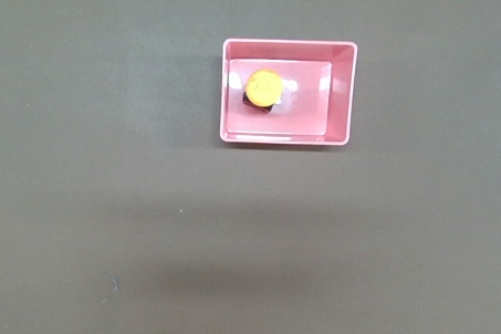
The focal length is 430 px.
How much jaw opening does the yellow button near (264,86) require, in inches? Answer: 1.5 inches
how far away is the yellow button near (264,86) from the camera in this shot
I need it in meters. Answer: 0.456 meters
